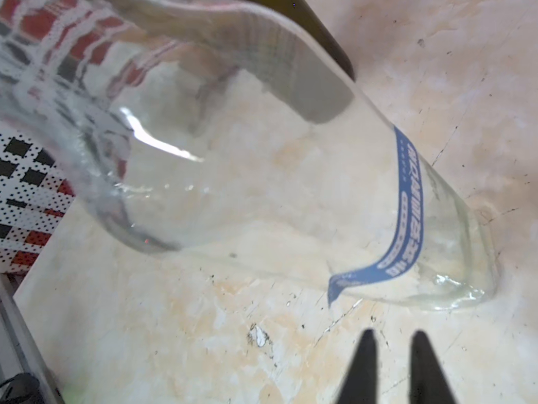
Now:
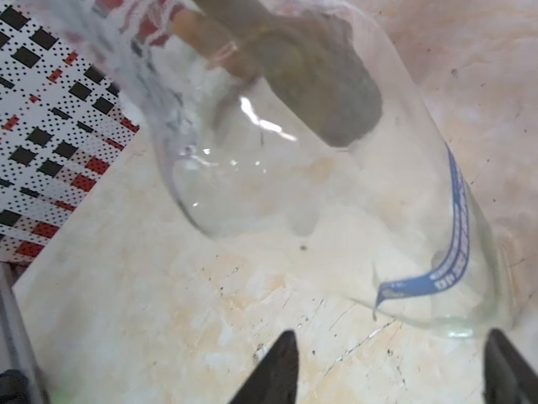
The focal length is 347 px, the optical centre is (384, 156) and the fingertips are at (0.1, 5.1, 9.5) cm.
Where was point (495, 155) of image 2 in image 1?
[463, 122]
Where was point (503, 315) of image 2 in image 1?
[481, 281]
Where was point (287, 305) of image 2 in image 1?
[275, 286]
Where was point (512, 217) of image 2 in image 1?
[480, 180]
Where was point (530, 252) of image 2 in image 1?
[498, 211]
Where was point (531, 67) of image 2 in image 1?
[495, 30]
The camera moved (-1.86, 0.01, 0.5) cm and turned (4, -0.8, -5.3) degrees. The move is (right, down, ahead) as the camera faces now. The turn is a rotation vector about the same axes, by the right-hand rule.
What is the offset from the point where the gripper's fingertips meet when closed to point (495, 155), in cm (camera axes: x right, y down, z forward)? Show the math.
In image 1: (463, 122)
Lens distortion: small
With the camera's turn undone = (463, 122) rotated by (-4, 0.8, 5.3) degrees = (469, 154)
Parallax in x = 469 − 495 = -26 px
Pixels from centre = 469 − 384 = 85 px
Depth = (focal length × move right − pixels from centre × move ahead) / parallax = (347 × (-1.86) − 85 × 0.5) / (-26) = (-645.42 − 42.5) / (-26) = -687.92 / (-26) = 26.5 cm
Right of the camera = (x − centre x) × depth / focal length = (495 − 384) × 26.5 / 347 = 8.5 cm
Down from the camera = (y − centre y) × depth / focal length = (155 − 156) × 26.5 / 347 = -0.1 cm
From the fingertips = (right, down, depth) − fingertips = (8.5, -0.1, 26.5) − (0.1, 5.1, 9.5) = (8.4, -5.2, 17.0) cm
Between the fingers? no
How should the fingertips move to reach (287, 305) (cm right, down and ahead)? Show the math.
In image 1: (275, 286)
Lens distortion: small, but non-square pixels can throw off triangulation
Depth by eye ≈ 27.9 cm
Right of the camera ≈ -7.9 cm
Down from the camera ≈ 11.2 cm
From the fingertips = (right, down, depth) − fingertips = (-7.9, 11.2, 27.9) − (0.1, 5.1, 9.5) = (-8.0, 6.1, 18.4) cm
Between the fingers? no
